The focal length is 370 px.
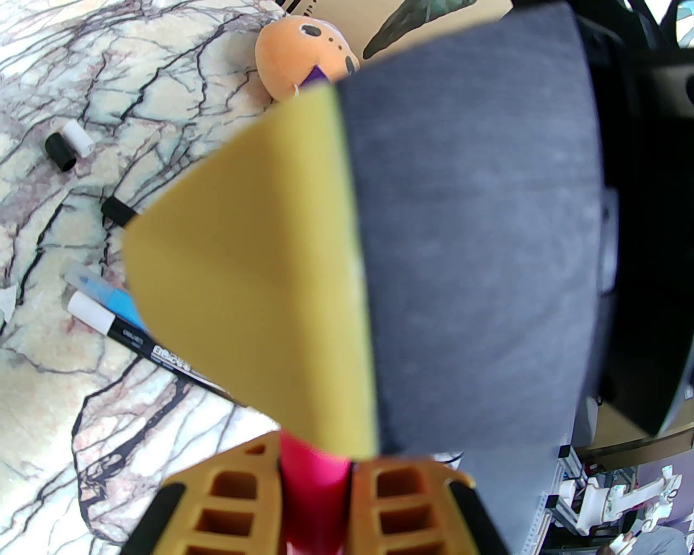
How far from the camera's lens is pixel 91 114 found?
0.234 meters

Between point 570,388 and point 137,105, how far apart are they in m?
0.333

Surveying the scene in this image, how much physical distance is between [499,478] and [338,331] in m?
0.517

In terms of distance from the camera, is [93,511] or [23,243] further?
[23,243]

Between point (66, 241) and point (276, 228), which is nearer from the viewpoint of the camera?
point (276, 228)

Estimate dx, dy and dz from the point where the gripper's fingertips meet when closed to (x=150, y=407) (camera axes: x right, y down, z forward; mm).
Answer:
(-102, 46, 111)

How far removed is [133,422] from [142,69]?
30.2cm

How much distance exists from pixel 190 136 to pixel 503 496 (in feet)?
1.929

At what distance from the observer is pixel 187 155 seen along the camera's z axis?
278 millimetres

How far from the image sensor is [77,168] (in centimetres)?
21.8

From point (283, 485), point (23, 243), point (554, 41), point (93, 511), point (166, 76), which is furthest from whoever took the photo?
point (166, 76)

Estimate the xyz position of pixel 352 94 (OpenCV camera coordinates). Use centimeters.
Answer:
(0.3, -1.2, 2.4)

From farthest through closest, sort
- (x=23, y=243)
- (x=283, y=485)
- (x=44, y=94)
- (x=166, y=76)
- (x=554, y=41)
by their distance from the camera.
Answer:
(x=166, y=76), (x=44, y=94), (x=23, y=243), (x=283, y=485), (x=554, y=41)

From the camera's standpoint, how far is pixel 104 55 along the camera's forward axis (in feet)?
0.830

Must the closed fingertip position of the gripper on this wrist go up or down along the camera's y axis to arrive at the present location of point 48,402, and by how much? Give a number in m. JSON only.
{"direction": "down", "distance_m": 0.039}

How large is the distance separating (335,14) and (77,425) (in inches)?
23.81

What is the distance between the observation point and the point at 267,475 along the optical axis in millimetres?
66

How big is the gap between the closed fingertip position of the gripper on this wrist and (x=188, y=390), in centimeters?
15.7

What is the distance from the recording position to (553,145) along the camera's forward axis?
0.082 feet

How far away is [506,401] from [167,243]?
4.2 centimetres

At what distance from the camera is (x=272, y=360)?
0.033 m

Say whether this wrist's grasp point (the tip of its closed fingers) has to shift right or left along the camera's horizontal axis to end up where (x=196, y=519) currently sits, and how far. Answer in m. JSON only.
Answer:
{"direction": "left", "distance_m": 0.017}

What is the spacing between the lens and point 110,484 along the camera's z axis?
0.545ft

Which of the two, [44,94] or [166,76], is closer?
[44,94]

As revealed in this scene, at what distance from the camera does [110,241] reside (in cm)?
22.1

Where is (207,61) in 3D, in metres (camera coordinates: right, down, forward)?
(-0.114, -0.216, 0.323)

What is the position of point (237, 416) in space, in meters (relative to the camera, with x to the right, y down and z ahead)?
(-0.055, 0.105, 0.234)
